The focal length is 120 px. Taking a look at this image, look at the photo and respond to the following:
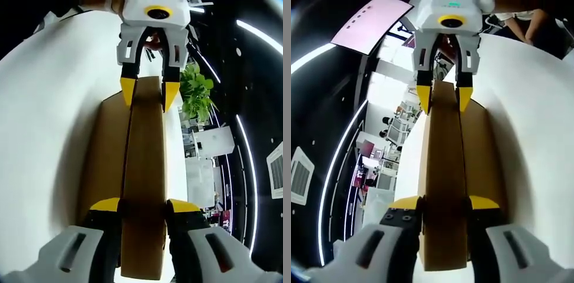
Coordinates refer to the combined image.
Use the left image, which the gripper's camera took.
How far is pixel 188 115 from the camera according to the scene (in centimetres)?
69.9

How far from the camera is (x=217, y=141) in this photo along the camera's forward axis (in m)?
4.937

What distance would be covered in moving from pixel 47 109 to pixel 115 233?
18.9cm

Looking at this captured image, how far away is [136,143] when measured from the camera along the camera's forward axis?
0.471 feet

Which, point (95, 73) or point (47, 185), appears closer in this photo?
point (47, 185)

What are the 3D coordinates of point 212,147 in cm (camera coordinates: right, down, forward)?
(323.4, 24.2, 500.7)

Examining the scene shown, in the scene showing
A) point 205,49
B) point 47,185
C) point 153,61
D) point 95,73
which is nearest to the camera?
point 47,185

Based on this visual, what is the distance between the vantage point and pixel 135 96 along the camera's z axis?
0.632ft

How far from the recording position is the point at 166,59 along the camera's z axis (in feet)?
0.495

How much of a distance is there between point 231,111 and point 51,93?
565.8 cm

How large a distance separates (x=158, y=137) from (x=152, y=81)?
0.415ft

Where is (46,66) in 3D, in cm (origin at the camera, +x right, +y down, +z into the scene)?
(-16.9, -13.6, 14.1)

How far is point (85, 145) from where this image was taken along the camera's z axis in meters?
0.205

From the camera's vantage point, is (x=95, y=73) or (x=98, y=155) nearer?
(x=98, y=155)

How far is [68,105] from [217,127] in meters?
6.184

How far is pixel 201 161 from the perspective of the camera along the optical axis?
107.1 cm

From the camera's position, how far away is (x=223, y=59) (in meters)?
2.933
